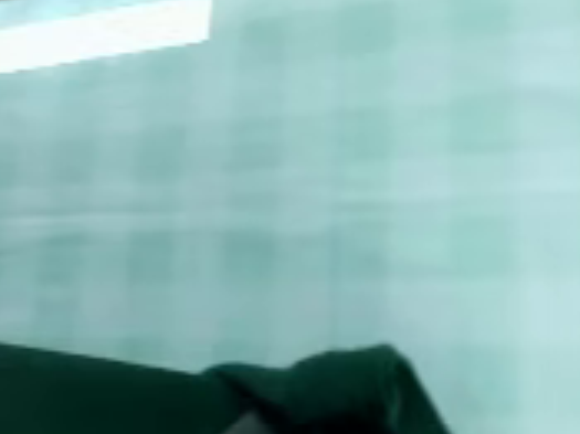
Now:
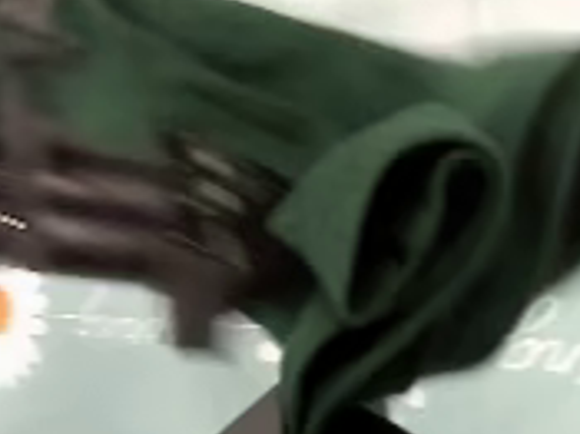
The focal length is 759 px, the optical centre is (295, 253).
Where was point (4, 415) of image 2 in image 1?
out of view
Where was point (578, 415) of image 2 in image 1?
out of view
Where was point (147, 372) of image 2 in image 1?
out of view
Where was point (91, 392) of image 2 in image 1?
out of view
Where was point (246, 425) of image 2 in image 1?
on the gripper
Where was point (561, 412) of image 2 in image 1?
out of view
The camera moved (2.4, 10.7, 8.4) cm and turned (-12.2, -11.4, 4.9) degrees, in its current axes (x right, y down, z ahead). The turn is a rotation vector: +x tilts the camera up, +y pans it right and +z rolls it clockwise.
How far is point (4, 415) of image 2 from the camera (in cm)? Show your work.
Same point in image 1: out of view, so can't triangulate
Depth by eye: about 60.2 cm
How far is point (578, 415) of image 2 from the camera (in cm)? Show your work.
Same point in image 1: out of view, so can't triangulate
Depth by eye: about 36.4 cm
